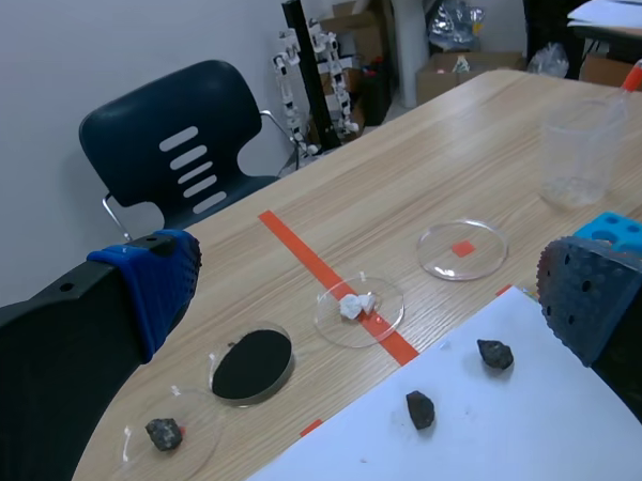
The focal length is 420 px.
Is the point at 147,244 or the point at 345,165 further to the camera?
the point at 345,165

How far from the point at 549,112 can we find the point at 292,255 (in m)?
0.338

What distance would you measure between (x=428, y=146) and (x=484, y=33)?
2.144 metres

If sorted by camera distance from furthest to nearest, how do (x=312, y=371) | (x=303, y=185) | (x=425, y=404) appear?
(x=303, y=185)
(x=312, y=371)
(x=425, y=404)

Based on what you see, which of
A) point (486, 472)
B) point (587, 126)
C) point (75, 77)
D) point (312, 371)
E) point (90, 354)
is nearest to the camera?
point (90, 354)

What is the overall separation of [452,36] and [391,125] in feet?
6.281

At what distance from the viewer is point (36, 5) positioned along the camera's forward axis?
3.169 ft

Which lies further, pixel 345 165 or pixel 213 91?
pixel 213 91

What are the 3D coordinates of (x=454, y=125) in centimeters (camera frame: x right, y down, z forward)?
(21.2, -18.3, 67.1)

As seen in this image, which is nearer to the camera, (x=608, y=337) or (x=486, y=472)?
(x=608, y=337)

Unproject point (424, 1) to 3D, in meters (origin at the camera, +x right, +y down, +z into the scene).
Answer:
(0.569, -1.319, 2.323)

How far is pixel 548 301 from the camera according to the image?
0.342ft

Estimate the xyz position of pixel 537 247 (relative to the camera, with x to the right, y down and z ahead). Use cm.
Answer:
(22.4, 0.7, 43.3)

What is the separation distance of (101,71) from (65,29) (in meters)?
0.116

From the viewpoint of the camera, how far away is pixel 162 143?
109.6cm

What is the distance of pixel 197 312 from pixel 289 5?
5.494 ft

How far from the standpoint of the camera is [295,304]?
1.495ft

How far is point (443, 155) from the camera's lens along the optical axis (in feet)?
2.011

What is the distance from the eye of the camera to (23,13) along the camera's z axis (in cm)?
94.4

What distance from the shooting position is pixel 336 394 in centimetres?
36.0

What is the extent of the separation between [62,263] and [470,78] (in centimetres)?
192.2

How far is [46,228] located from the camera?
101.8cm

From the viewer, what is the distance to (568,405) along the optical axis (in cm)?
30.6
